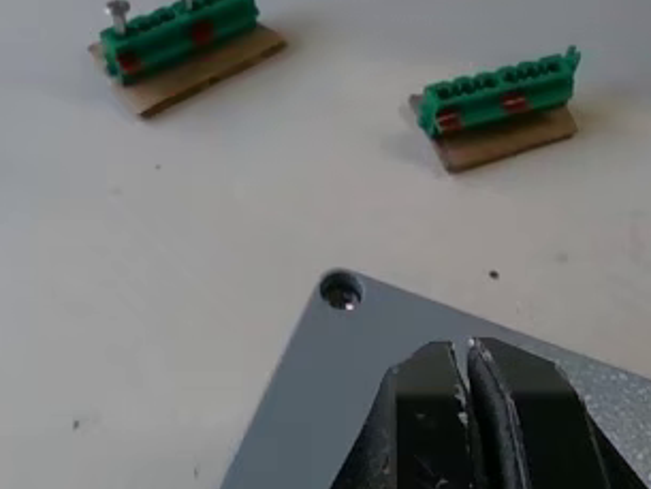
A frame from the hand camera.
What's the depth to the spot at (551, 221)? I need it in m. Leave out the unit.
0.23
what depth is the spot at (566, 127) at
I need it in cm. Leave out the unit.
25
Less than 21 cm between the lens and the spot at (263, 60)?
no
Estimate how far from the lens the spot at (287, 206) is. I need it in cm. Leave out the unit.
23
